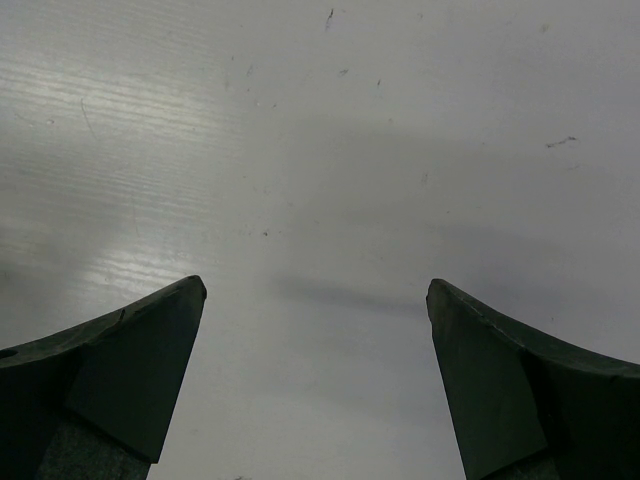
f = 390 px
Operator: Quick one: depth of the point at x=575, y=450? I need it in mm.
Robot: 62 mm
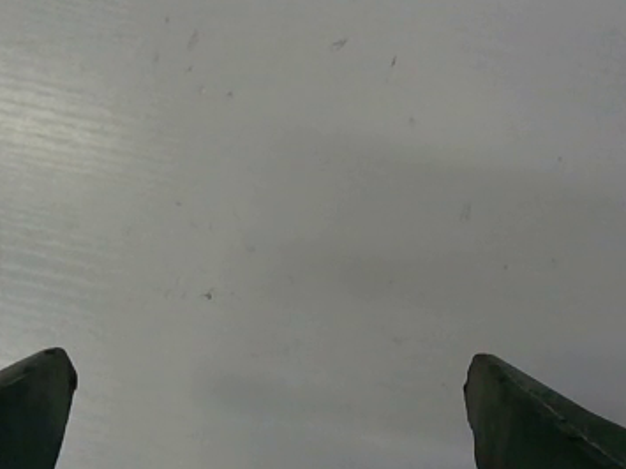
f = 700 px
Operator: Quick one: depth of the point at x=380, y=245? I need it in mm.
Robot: 246 mm
